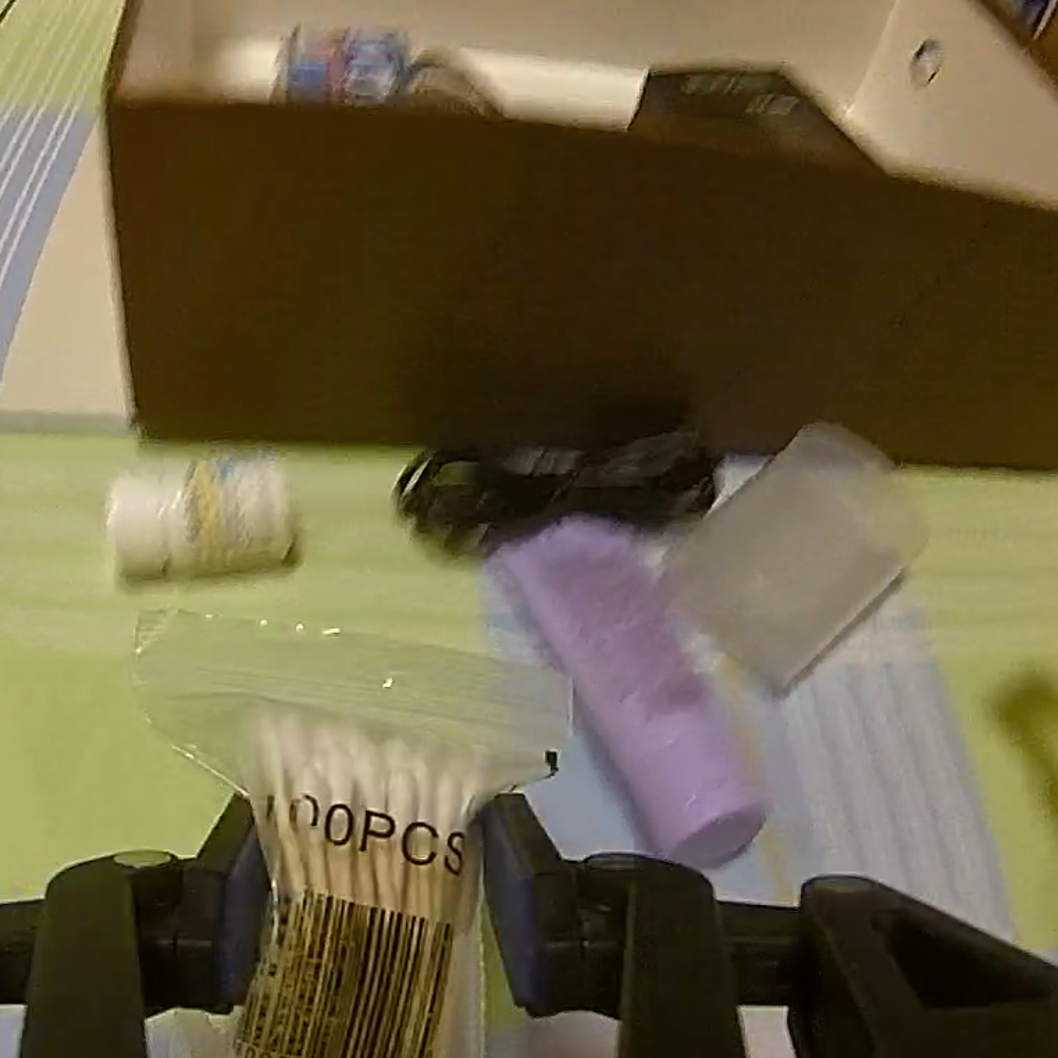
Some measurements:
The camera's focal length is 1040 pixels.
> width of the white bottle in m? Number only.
0.030
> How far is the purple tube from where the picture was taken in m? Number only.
0.272
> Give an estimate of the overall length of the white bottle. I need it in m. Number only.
0.048
